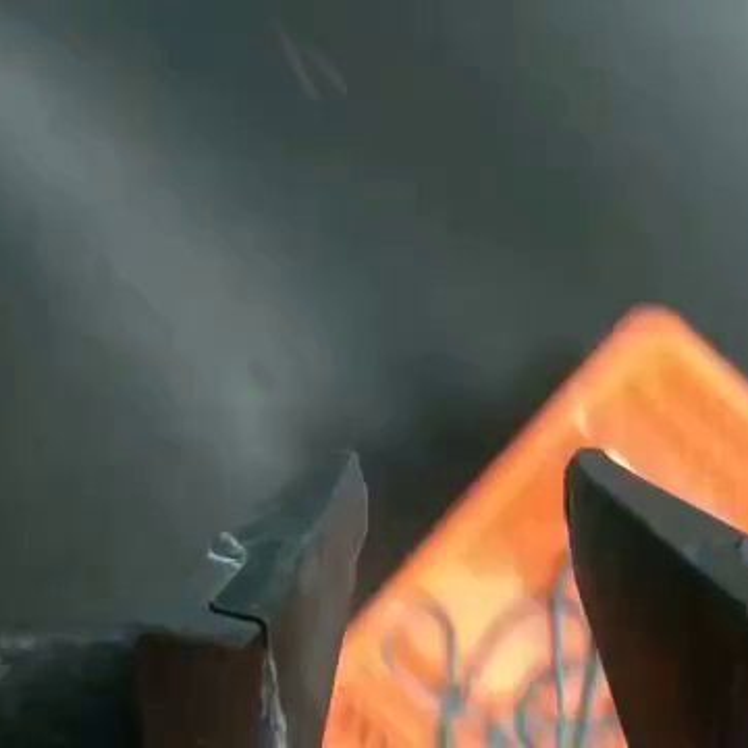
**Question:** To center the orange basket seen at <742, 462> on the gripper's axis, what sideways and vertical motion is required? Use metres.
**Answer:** Right: 0.096 m / down: 0.047 m.

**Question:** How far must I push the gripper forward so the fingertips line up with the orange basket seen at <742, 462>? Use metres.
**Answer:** 0.098 m.

